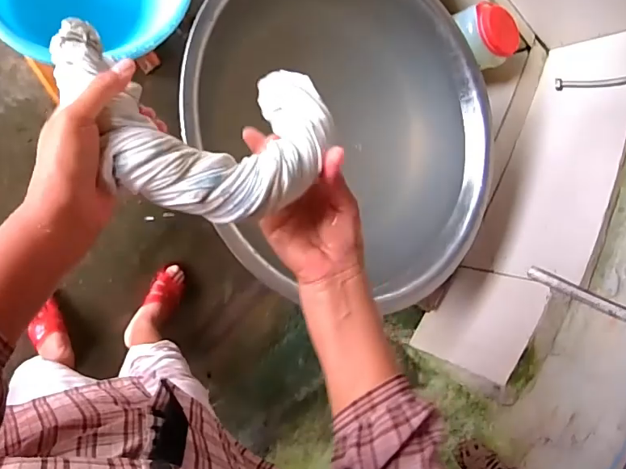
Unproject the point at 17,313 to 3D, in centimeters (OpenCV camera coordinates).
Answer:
(-18.6, 5.3, 27.5)

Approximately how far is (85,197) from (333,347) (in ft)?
0.771

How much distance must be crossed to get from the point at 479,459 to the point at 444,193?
20.49 inches

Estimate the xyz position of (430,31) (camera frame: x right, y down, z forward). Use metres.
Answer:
(0.264, -0.403, 0.950)

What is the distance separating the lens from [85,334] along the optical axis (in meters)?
1.160

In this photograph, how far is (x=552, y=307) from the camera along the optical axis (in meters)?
0.961

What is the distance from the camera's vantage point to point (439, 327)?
3.790ft

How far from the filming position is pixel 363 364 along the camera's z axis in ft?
1.341

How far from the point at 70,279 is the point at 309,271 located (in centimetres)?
92.8

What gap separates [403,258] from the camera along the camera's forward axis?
0.975 meters

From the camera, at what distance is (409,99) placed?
3.247 feet

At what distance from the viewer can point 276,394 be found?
4.524 feet

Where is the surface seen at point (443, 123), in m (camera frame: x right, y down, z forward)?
(0.285, -0.227, 1.010)

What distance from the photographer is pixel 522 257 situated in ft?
3.585

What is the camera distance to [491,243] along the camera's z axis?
118.3 centimetres

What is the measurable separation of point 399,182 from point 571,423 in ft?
1.925
